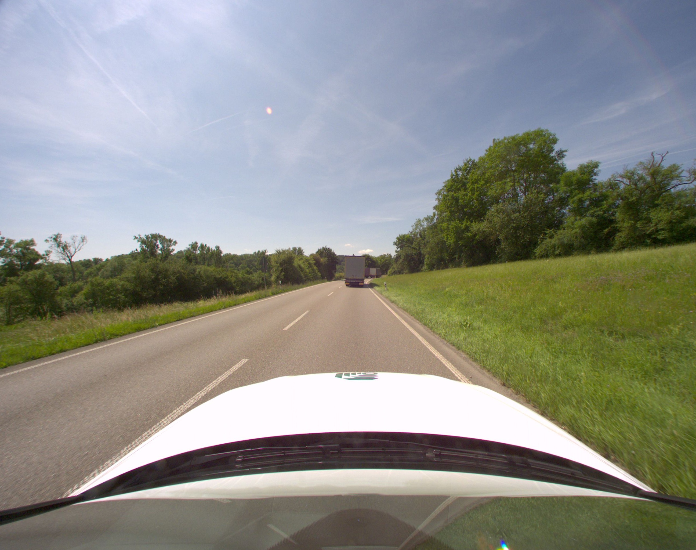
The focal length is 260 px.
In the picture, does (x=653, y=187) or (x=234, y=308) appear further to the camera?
(x=653, y=187)

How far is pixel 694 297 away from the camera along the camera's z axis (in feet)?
18.2

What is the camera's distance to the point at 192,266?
46920 millimetres

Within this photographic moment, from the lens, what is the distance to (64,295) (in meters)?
29.8

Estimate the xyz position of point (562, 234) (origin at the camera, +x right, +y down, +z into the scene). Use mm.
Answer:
(21976, -4020, 27238)

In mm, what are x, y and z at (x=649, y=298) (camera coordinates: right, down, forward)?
(6724, 561, 5912)

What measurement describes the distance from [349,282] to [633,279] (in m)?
26.0

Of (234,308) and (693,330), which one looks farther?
(234,308)

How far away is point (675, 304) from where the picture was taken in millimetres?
5574

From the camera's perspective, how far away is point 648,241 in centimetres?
2014

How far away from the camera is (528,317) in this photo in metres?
7.30

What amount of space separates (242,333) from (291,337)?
157 cm

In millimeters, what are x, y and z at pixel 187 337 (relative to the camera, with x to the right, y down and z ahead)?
(-4098, 1565, 6438)

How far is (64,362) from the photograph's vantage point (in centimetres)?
475

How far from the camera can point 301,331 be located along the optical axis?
23.4ft

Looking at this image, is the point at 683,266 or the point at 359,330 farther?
the point at 683,266

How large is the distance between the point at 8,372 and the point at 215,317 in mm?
5348

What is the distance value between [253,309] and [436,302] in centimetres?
888

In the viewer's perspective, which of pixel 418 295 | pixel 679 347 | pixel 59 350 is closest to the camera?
pixel 679 347

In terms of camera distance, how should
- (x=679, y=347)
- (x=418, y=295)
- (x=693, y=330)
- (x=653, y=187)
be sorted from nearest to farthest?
(x=679, y=347)
(x=693, y=330)
(x=418, y=295)
(x=653, y=187)

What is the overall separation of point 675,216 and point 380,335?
26.3 m

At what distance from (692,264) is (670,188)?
2194 centimetres

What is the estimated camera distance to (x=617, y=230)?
76.9ft
